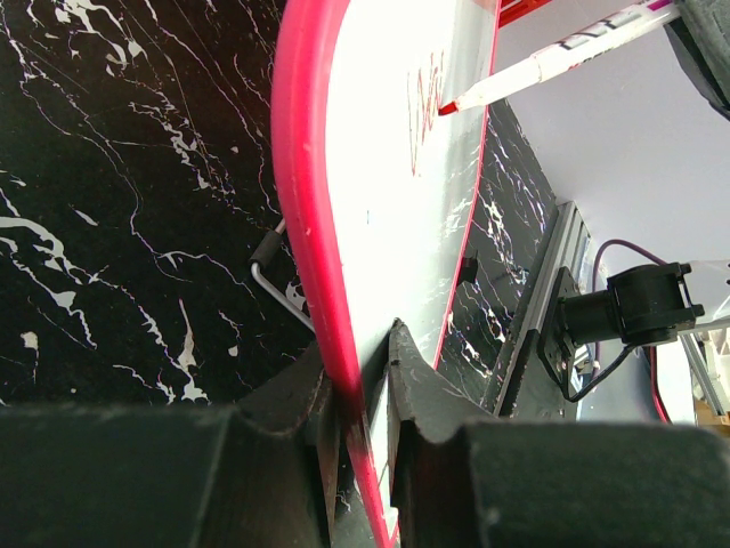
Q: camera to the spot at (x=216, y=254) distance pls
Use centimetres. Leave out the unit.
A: 24.8
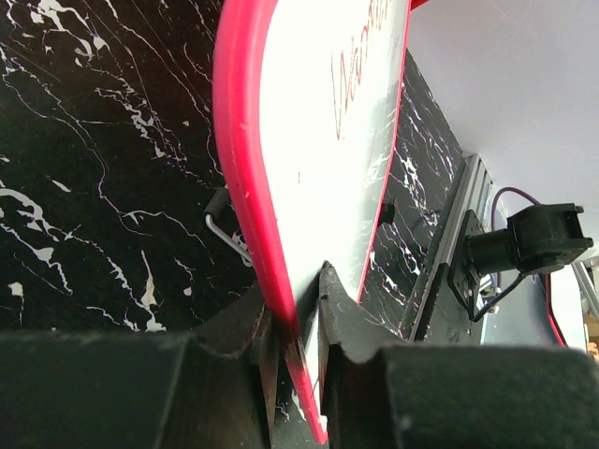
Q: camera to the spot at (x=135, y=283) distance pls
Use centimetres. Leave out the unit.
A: 21.7
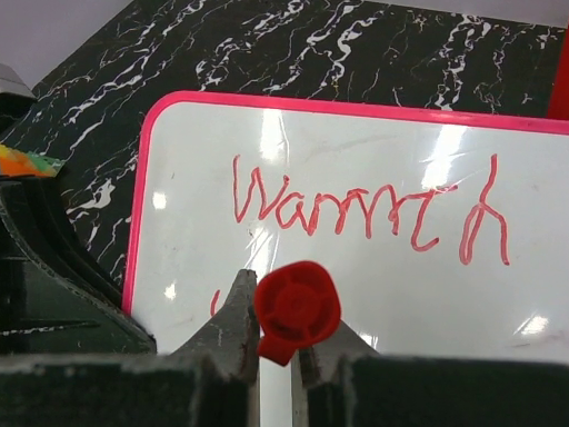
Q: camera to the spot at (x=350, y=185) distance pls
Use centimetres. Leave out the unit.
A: 21.1
